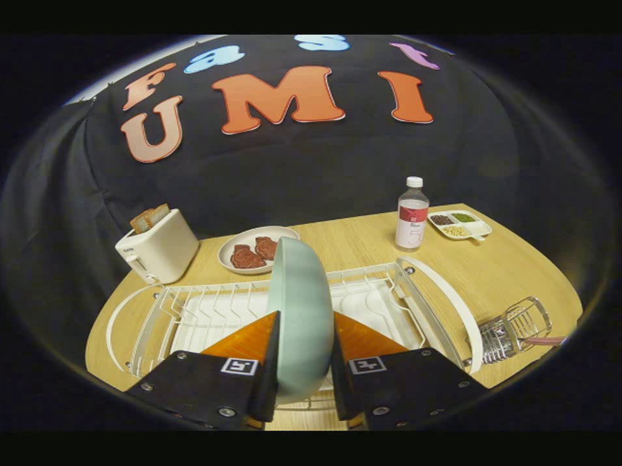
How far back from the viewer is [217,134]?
0.498m

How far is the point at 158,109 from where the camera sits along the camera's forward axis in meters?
0.425

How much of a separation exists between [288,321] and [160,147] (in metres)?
0.719

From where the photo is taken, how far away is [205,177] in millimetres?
568

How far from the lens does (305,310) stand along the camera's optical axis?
0.104 metres

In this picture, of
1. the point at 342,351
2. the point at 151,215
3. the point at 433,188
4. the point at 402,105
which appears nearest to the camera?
the point at 342,351

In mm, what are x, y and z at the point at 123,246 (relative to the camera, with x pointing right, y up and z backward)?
(-410, -30, -330)

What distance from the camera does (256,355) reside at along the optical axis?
8.1 cm

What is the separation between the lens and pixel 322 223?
58.4 centimetres

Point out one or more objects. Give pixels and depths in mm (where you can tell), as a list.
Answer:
- wire basket [516,329]
- pale green round plate [301,310]: 103 mm
- white wire dish rack [188,310]

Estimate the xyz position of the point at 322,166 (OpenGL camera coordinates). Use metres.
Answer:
(0.033, 0.213, -0.562)

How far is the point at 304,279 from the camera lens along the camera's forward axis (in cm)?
12.2

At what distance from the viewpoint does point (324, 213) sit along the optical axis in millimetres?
642

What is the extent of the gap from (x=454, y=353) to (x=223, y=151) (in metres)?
0.679

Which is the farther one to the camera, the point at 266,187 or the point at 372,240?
the point at 266,187

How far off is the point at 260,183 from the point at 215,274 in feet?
1.047

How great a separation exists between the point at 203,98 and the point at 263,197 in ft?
1.345

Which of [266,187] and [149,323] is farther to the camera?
[266,187]
